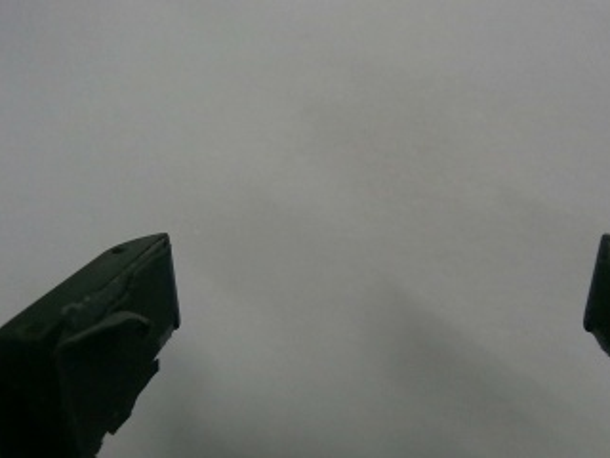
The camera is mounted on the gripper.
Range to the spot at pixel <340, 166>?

It's roughly 17.4 centimetres from the lens.

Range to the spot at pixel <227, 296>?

It's roughly 16.0 centimetres from the lens.

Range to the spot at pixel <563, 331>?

It's roughly 14.1 centimetres from the lens.

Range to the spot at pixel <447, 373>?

It's roughly 14.1 centimetres from the lens.

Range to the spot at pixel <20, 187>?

It's roughly 18.9 centimetres from the lens.

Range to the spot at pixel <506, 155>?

It's roughly 16.7 centimetres from the lens.

